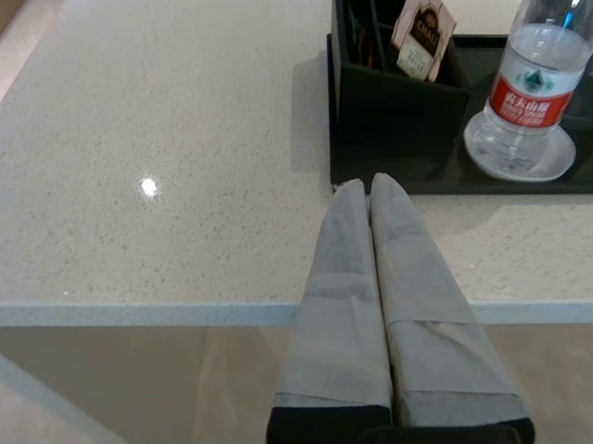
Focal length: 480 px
Along the optical axis, what's the offset from point column 97, row 294 to point column 365, row 120, in millimetres?
The depth offset of point column 365, row 120 relative to point column 97, row 294 is 66 millimetres.
What distance separates point column 289, row 231 from the camera, in millimetres?
Point column 289, row 231 lies at roughly 415 millimetres from the camera.
I'm wondering how far point column 97, row 294 is from point column 289, row 231. In millimetres, please.
The estimated distance from point column 97, row 294 to point column 289, row 231 is 159 millimetres.
Could you estimate how far point column 14, row 288 is from the camera, in millimetres?
From where the picture was taken, point column 14, row 288 is about 392 millimetres away.
I want to know how far point column 536, row 213 is from the camera. In millimetres, please.
Point column 536, row 213 has a depth from the camera of 417 millimetres.
Looking at this photo, would you say point column 148, row 106 is nearer to the camera than point column 278, row 21?
yes
